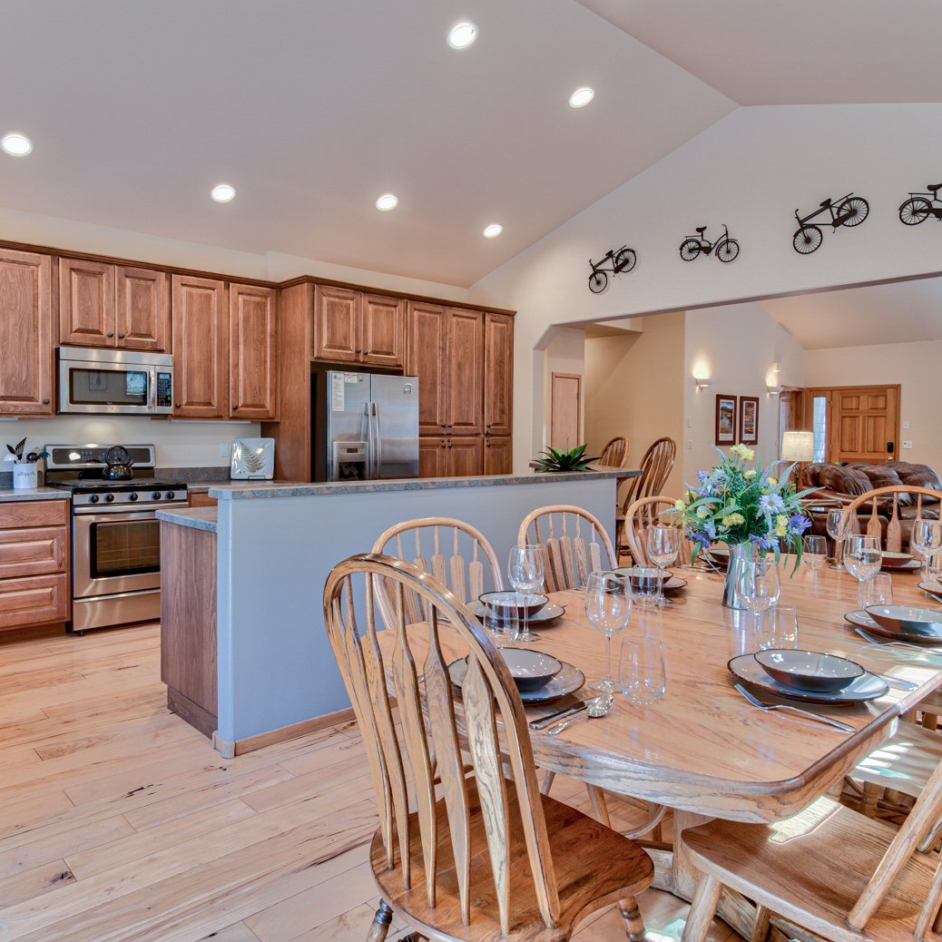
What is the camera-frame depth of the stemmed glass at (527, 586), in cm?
167.5
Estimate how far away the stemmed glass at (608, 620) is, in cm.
135.3
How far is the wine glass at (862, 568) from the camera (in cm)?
189.9
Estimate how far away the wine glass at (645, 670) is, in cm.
126.7
